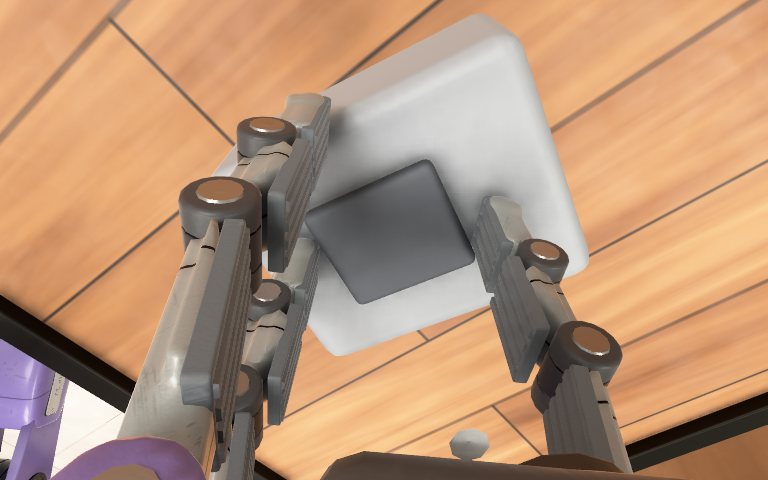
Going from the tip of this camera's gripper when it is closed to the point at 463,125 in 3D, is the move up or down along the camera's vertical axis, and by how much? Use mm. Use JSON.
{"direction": "up", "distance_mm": 38}

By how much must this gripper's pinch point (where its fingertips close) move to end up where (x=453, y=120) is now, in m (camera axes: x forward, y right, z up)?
(0.001, 0.017, 0.039)

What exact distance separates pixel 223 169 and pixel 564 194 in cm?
12.2

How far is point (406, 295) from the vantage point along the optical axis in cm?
19.3

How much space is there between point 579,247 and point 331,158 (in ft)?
0.323

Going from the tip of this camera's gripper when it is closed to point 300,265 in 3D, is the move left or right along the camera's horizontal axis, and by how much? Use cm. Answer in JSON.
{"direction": "left", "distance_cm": 3.4}

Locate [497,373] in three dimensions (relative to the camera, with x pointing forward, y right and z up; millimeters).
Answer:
(446, 106, -124)

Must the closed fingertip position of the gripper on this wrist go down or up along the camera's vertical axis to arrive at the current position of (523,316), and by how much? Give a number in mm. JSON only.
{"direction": "down", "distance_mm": 19}

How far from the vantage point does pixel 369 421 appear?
0.486m

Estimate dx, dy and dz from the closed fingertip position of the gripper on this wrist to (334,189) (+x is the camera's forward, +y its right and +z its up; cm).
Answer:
(1.5, -2.3, 1.8)

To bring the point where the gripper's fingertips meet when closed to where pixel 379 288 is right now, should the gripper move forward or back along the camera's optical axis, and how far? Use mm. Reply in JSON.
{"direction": "forward", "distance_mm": 29}

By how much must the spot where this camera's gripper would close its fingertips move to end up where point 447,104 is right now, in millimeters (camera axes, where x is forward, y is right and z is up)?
(-2, 15, 43)

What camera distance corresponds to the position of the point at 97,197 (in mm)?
346

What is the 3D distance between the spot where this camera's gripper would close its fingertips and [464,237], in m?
0.029

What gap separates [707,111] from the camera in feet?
1.019

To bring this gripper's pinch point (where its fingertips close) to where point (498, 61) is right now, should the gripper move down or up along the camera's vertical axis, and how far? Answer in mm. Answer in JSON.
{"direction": "up", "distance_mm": 55}

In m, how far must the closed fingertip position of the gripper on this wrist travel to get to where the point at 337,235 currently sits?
0.028

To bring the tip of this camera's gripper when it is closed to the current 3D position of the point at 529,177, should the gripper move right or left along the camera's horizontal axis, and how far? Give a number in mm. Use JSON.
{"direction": "right", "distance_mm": 45}

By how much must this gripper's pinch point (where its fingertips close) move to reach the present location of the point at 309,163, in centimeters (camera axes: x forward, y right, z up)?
(-3.3, -2.5, 2.0)

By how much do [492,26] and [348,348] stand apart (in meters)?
0.138
